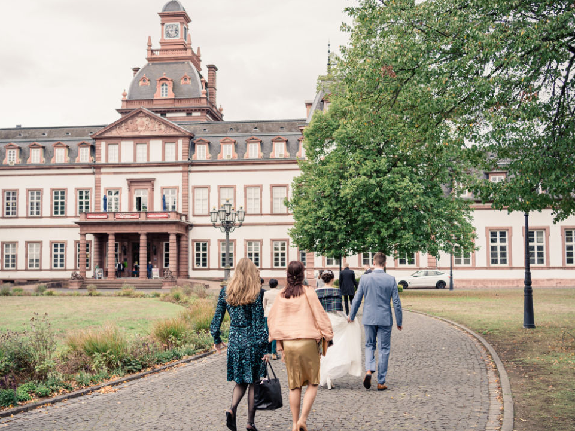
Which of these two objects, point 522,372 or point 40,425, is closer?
point 40,425

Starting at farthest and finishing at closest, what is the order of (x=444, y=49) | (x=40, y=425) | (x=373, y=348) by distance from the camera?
(x=444, y=49) > (x=373, y=348) > (x=40, y=425)

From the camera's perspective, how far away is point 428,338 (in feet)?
50.3

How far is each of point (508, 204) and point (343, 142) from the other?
65.1ft

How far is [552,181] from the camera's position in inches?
477

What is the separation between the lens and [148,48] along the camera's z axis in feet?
201

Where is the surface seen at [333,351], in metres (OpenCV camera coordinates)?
(0.72, 2.11, 9.63)

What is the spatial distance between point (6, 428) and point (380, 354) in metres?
5.21

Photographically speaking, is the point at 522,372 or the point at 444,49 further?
the point at 444,49

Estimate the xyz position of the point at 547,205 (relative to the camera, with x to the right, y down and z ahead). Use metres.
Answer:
(5.77, -0.21, 13.90)

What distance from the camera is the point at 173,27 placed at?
62.9m

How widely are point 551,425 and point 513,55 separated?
7.28m

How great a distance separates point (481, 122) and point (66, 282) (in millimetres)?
37590

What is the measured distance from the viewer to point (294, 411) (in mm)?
6658

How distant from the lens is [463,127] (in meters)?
14.0

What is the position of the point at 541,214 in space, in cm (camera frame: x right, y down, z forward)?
(1776, -8, 4380)

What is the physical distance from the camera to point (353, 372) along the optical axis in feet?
32.0

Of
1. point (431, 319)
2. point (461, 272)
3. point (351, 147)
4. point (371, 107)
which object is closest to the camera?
point (371, 107)

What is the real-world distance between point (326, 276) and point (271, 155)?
3836 centimetres

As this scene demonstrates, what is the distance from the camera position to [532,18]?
12690 mm

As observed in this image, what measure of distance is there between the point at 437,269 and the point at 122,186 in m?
24.6

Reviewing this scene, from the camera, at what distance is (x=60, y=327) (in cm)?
1701
